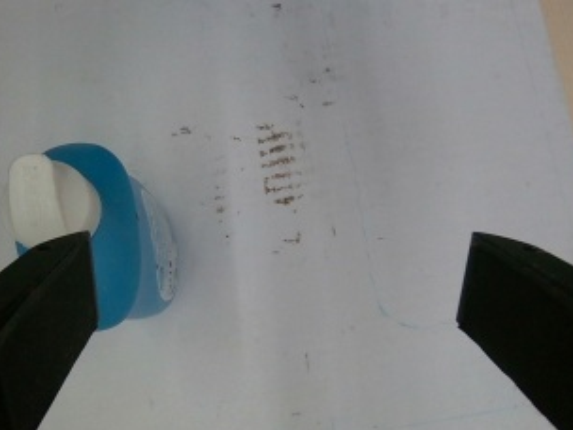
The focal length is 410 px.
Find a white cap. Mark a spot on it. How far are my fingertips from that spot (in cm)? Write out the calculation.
Where the fingertips would meet: pixel (270, 257), depth ~ 11.2 cm
White cap: pixel (55, 200), depth ~ 13.9 cm
Forward = object depth - fingertip depth = 13.9 - 11.2 = 2.7 cm
Right of the fingertips ~ -7.1 cm
Down from the fingertips ~ -1.7 cm
Straight-line distance = sqrt(forward**2 + right**2 + down**2) = sqrt(2.7**2 + (-7.1)**2 + (-1.7)**2) = 7.8 cm
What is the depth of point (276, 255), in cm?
33.4
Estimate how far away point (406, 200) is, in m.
0.343
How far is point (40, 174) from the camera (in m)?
0.138
